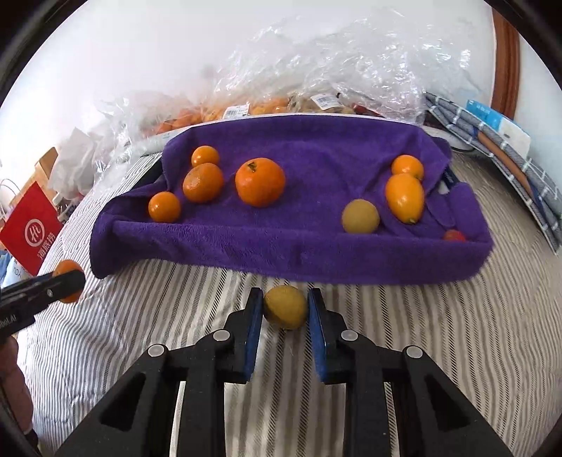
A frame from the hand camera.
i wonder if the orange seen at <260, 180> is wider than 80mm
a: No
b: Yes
a
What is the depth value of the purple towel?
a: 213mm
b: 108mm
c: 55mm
a
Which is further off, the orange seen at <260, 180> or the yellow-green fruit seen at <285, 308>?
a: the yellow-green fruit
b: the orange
b
